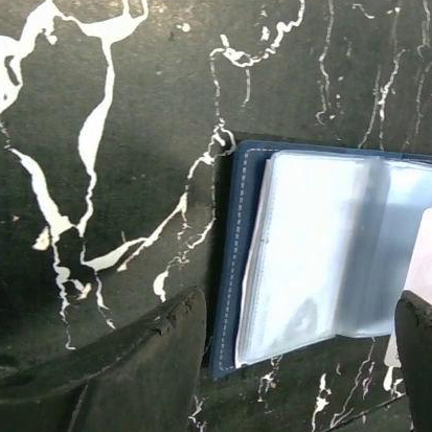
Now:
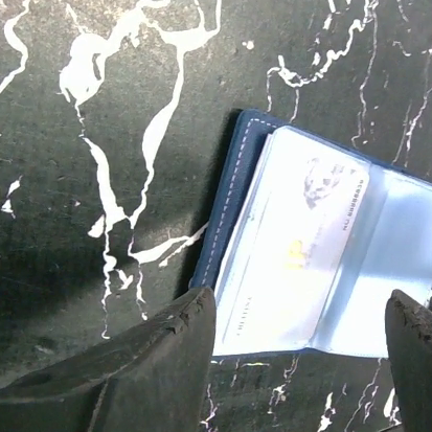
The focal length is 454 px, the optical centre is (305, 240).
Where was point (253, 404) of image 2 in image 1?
[241, 394]
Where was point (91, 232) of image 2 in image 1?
[36, 246]
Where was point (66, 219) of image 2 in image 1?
[6, 235]
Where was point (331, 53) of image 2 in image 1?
[281, 26]
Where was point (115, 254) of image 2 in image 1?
[67, 265]
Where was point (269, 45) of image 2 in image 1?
[208, 25]
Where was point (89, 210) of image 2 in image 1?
[30, 223]
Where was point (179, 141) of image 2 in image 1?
[120, 140]
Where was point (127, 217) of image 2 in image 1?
[73, 225]
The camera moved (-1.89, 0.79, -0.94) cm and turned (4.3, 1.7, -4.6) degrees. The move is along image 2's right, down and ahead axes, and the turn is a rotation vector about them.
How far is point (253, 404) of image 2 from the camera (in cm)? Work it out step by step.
Same point in image 1: (241, 394)
Lens distortion: small
Without the rotation = (241, 394) rotated by (-4.3, -1.7, 4.6) degrees = (211, 427)
Parallax in x = 211 - 253 = -42 px
Pixels from centre = 211 - 305 = -94 px
Depth = (focal length * move right - pixels from centre * move ahead) / parallax = (454 * (-1.89) - (-94) * (-0.94)) / (-42) = (-858.06 - 88.36) / (-42) = -946.42 / (-42) = 22.5 cm
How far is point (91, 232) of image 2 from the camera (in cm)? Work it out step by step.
Same point in image 1: (36, 246)
Lens distortion: small
Without the rotation = (36, 246) rotated by (-4.3, -1.7, 4.6) degrees = (16, 258)
Parallax in x = 16 - 91 = -75 px
Pixels from centre = 16 - 305 = -289 px
Depth = (focal length * move right - pixels from centre * move ahead) / parallax = (454 * (-1.89) - (-289) * (-0.94)) / (-75) = (-858.06 - 271.66) / (-75) = -1129.72 / (-75) = 15.1 cm
